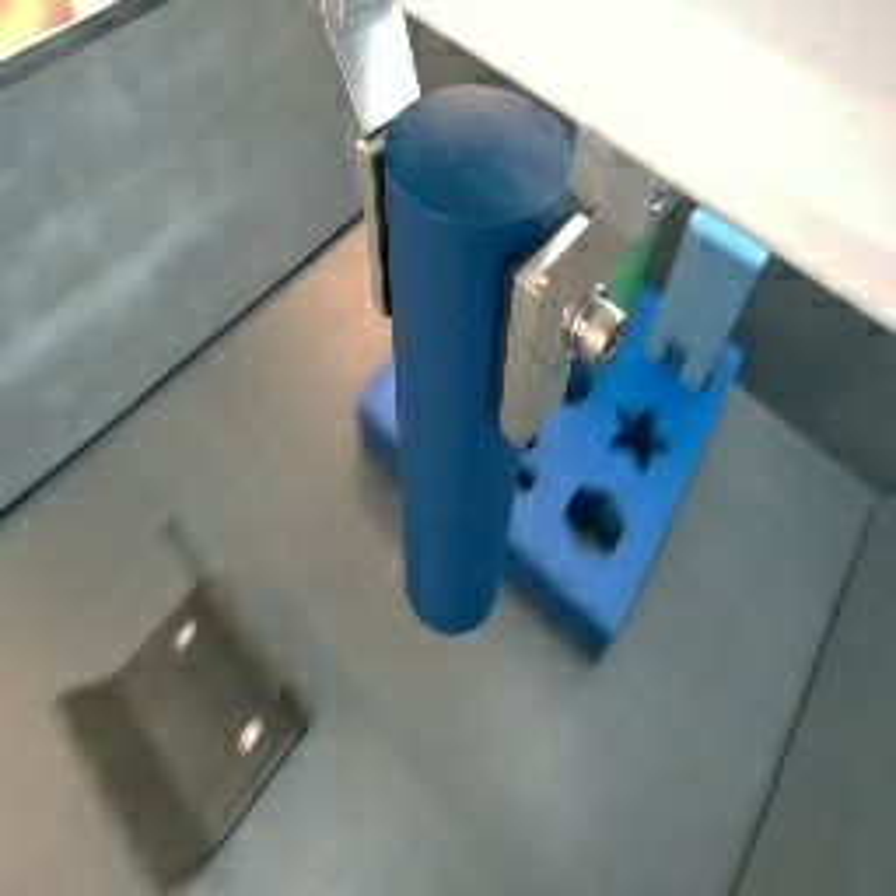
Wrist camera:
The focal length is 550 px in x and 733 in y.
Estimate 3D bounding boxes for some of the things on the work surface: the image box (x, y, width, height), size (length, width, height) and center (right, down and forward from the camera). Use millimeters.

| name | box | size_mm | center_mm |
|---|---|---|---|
| metal bracket | [60, 581, 248, 305] | [118, 104, 51] | [-171, 128, 349] |

